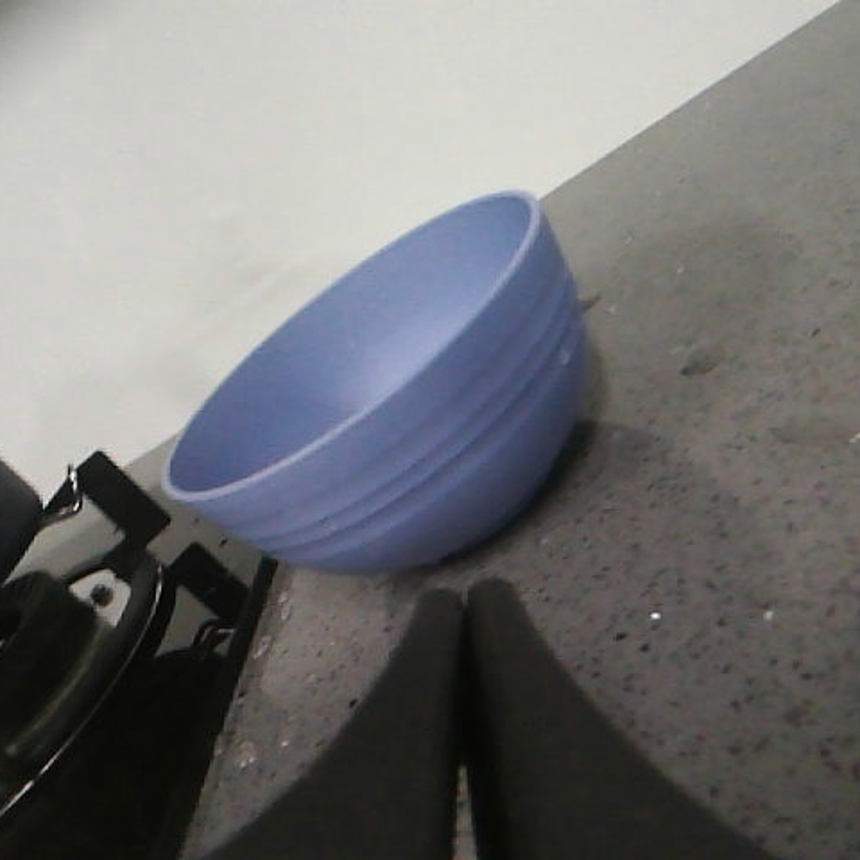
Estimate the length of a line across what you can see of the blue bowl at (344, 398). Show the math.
Physical size: about 12.4 cm
Opposite edges: (190, 505), (556, 244)
Size in pixels = sqrt((556 - 190)^2 + (505 - 244)^2) = 450 px
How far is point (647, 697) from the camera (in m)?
0.19
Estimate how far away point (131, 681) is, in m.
0.34
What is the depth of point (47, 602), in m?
0.37
